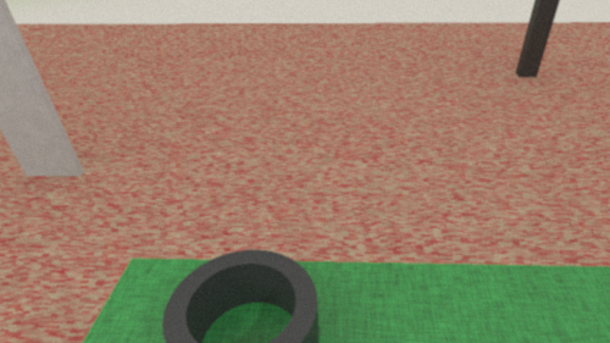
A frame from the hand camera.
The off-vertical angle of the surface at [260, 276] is 0 deg.
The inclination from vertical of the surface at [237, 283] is 0 deg.
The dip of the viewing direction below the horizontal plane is 34 deg.
